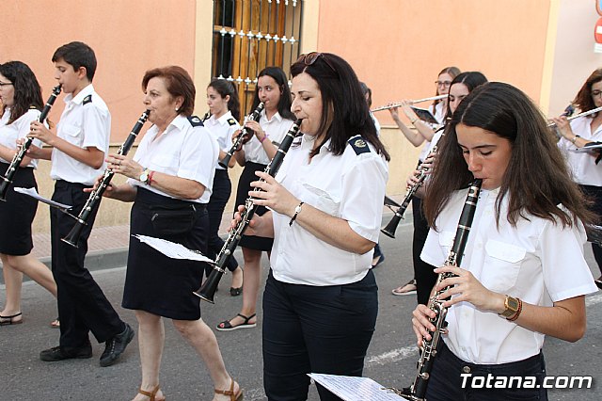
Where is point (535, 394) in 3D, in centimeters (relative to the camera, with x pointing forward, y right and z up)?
(196, 69, -57)

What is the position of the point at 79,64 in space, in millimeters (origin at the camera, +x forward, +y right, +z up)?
(4145, -1379, 846)

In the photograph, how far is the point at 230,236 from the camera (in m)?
2.81

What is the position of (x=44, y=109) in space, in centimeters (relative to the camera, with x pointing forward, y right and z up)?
(431, -166, 59)

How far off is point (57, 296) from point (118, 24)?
14.8 feet

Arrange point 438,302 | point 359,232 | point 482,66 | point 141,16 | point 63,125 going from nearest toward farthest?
point 438,302 → point 359,232 → point 63,125 → point 141,16 → point 482,66

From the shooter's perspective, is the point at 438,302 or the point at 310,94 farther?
the point at 310,94

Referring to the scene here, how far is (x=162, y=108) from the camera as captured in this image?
3.44 metres

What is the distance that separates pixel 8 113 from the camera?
4.68 meters

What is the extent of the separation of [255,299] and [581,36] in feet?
43.8

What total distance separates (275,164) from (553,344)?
3.14m

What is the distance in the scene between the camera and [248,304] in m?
4.95

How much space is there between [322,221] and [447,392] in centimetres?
73

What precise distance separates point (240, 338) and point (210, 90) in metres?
2.50

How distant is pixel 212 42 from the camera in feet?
28.2

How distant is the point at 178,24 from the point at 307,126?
615cm

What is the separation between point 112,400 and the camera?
3689mm

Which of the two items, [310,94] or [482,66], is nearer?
[310,94]

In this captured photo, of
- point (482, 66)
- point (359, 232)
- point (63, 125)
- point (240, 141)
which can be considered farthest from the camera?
point (482, 66)

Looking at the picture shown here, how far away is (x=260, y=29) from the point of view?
30.3 feet

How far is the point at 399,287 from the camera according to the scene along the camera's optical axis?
20.2ft

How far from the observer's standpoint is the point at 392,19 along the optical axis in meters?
10.8

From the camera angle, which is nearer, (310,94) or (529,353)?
(529,353)
